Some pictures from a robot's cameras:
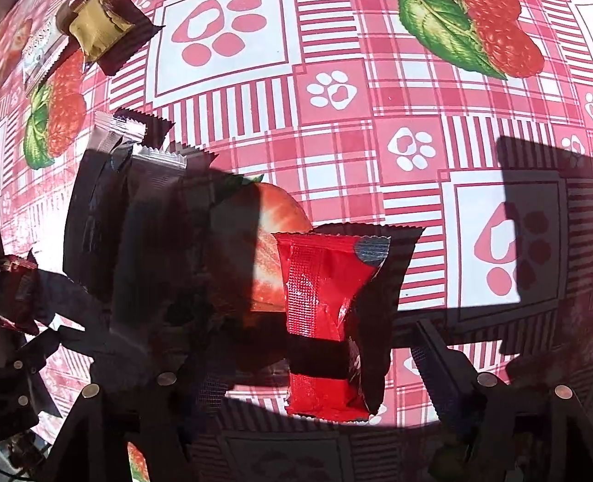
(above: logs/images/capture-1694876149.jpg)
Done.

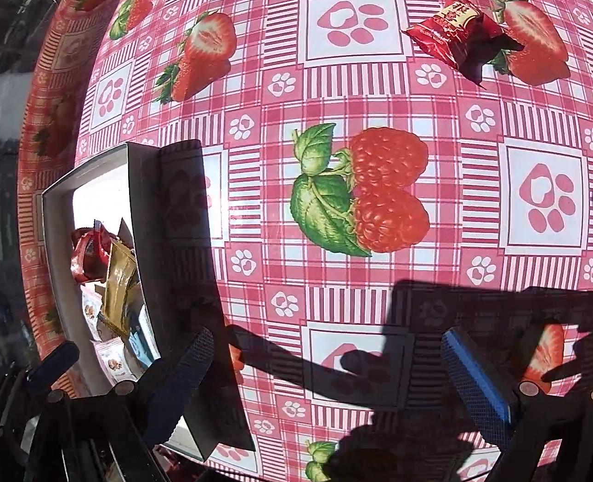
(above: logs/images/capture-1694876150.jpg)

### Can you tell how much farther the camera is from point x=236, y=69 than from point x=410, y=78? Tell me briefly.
By about 4 cm.

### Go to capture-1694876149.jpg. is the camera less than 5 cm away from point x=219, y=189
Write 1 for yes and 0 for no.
0

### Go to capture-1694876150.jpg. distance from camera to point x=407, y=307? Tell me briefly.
16 cm or so.

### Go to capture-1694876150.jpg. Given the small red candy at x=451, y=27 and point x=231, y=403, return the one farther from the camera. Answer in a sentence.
Point x=231, y=403 is more distant.

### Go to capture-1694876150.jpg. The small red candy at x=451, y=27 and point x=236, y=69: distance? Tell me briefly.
Best guess: 15 cm.

